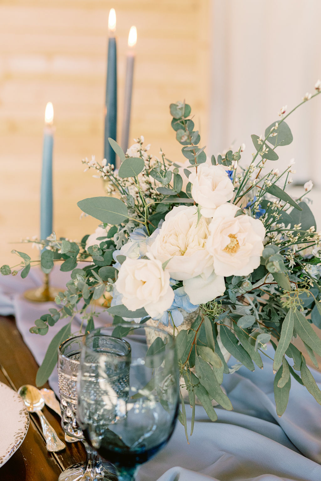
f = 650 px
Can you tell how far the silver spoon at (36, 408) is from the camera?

0.772 metres

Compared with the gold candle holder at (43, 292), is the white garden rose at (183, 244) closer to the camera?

yes

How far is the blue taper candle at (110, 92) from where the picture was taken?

1.053 metres

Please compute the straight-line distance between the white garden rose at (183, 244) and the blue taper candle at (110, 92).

0.473 metres

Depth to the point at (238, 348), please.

0.726 metres

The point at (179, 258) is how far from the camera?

0.645 metres

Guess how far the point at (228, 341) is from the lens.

0.728 metres

